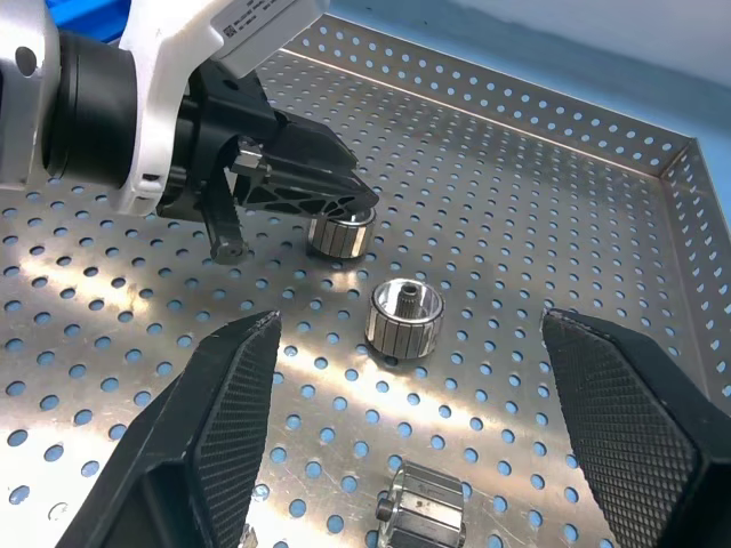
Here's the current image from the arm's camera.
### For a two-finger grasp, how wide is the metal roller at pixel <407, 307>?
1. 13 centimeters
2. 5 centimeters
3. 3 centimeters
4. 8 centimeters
3.

